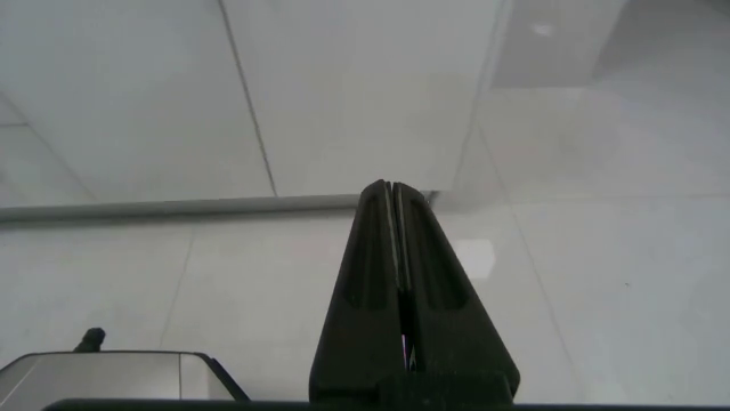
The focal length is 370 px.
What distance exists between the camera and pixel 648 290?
2.780ft

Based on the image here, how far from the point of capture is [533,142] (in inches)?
45.55

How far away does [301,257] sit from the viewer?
2.804ft

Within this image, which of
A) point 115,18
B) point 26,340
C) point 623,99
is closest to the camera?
point 115,18

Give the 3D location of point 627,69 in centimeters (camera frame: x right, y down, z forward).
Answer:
(102.4, -53.7, 144.8)

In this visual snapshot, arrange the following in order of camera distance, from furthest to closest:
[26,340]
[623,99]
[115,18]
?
1. [623,99]
2. [26,340]
3. [115,18]

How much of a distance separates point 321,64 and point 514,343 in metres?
0.65

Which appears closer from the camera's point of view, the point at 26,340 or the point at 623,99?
the point at 26,340

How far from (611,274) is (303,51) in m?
0.83

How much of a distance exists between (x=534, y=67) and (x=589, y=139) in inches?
13.22

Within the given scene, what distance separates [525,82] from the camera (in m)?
1.36

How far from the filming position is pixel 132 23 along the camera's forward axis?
1.768ft

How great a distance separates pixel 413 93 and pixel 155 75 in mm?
428

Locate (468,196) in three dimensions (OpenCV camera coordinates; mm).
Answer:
(278, -27, 1005)

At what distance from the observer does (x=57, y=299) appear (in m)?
0.79

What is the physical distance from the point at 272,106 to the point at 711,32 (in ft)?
6.72

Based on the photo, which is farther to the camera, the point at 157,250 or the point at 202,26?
the point at 157,250

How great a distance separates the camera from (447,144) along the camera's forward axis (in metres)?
0.74

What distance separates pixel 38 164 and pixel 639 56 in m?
1.99

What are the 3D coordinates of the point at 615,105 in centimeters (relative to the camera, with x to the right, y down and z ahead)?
(87.0, -35.2, 129.3)

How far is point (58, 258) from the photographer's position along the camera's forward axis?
2.794 feet

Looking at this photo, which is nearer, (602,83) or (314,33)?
(314,33)

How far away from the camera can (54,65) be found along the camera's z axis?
579 millimetres
